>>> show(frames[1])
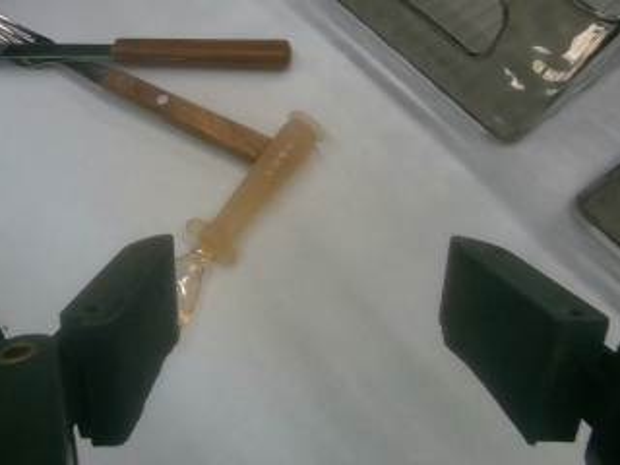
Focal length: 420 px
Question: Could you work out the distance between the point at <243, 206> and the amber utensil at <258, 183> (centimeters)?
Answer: 1.3

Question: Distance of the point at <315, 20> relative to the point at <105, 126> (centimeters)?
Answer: 13.5

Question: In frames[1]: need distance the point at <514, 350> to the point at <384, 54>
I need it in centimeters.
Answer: 20.1

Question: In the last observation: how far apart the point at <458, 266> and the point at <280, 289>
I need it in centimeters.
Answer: 10.4

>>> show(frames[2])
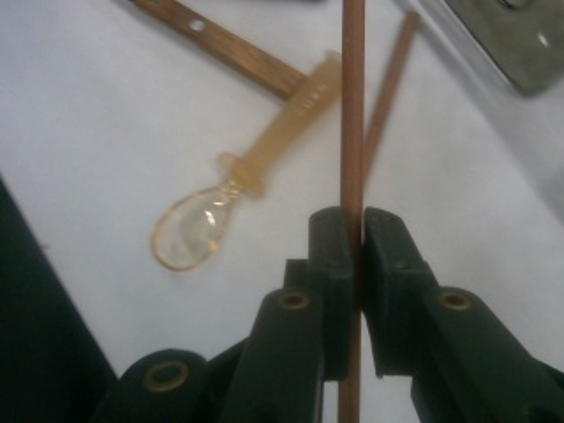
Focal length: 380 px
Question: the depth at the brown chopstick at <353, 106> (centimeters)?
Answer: 9.2

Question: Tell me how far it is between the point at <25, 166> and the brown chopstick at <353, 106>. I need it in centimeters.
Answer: 18.1

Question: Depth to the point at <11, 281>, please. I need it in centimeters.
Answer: 21.2

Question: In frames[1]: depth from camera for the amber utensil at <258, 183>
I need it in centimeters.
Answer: 19.1

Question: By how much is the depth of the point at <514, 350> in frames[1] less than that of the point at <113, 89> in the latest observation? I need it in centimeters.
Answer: 12.7

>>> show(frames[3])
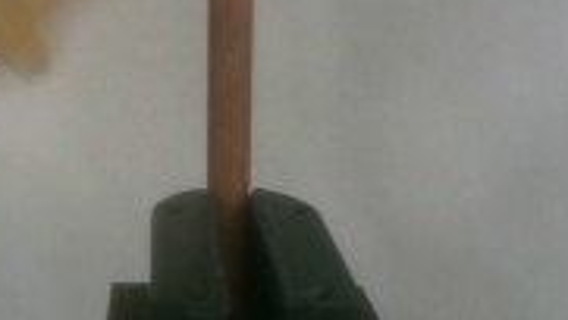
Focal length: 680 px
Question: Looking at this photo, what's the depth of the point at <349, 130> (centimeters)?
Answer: 16.4

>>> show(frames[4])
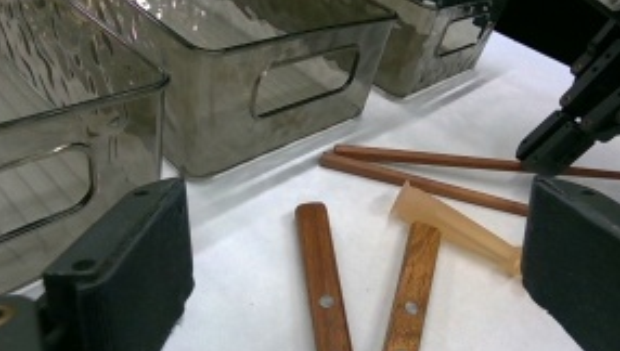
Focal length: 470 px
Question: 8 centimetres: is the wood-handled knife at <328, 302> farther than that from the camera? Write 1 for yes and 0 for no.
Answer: 1

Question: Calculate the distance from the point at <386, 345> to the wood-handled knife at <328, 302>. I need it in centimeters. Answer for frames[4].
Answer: 2.9

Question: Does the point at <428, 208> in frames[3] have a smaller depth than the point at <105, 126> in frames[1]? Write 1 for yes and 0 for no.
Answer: 1

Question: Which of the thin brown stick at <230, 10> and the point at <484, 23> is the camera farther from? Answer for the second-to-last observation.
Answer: point at <484, 23>

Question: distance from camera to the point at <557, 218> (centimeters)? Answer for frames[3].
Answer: 17.2

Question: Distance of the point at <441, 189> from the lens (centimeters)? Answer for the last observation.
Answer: 28.8

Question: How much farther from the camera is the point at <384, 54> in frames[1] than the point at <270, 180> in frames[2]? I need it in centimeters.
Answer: 4.8

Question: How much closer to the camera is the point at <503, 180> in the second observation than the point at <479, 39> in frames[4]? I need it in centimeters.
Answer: 24.0

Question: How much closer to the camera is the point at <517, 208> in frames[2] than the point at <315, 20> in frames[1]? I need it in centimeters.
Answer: 6.6

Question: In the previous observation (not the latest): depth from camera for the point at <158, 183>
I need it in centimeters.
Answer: 15.4

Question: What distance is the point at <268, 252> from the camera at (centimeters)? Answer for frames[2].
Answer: 18.6

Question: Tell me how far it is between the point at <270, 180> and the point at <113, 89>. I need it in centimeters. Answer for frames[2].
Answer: 9.5

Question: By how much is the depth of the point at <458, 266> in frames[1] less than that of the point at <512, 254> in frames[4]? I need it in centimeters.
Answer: 14.9

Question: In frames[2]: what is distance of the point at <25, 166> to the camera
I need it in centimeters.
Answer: 20.2

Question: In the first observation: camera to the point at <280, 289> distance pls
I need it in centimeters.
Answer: 18.8

